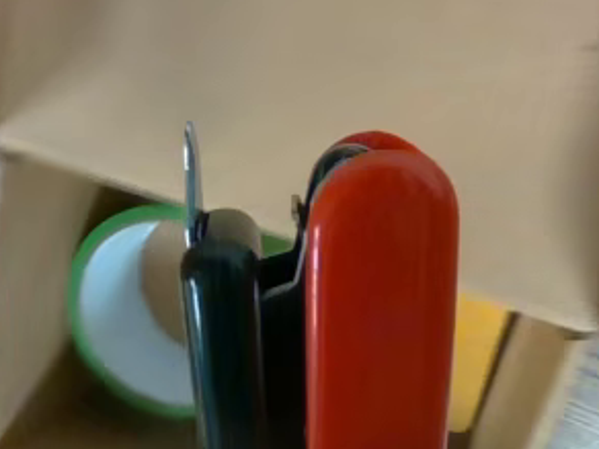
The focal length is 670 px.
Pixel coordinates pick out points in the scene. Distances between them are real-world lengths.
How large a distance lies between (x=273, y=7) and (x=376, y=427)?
14.4 centimetres

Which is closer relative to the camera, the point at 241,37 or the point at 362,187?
the point at 362,187

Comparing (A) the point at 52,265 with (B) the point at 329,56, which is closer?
(B) the point at 329,56

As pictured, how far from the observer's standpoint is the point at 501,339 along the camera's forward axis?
0.28 meters

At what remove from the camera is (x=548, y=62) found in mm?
173

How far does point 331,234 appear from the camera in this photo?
6.5cm

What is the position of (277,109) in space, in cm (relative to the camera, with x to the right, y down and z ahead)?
(-0.6, -3.2, 19.2)

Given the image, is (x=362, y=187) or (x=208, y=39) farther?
(x=208, y=39)

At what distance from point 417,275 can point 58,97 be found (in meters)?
0.17

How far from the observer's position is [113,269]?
0.29 metres

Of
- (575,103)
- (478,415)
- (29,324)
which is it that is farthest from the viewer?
(478,415)

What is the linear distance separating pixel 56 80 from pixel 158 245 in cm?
11.8

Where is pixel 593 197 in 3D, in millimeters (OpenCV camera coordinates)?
(79, -7, 175)

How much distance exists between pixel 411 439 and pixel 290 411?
0.02 m

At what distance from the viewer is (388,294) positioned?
66 millimetres

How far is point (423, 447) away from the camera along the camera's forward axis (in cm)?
7.0

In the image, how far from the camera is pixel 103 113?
20.5 centimetres

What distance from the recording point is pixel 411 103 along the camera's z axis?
0.601 ft

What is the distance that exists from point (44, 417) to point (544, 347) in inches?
8.35

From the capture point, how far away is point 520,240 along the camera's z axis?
0.18m

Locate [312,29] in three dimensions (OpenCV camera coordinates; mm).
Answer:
(4, -53, 186)

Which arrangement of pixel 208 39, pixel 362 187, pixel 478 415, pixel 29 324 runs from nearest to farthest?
pixel 362 187, pixel 208 39, pixel 29 324, pixel 478 415

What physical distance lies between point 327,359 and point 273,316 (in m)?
0.01
